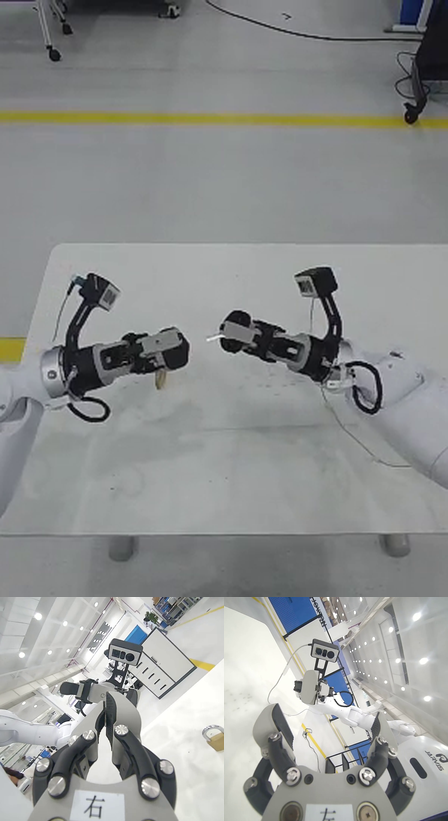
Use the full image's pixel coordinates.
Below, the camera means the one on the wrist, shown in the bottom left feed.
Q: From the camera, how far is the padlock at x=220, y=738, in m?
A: 0.249
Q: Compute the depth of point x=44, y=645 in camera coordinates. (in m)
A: 3.776
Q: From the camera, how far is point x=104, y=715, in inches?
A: 4.6
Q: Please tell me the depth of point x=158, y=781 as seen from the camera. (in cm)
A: 7.0
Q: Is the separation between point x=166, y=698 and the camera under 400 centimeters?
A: Yep.
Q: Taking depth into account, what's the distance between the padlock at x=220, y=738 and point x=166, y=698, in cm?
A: 201.7
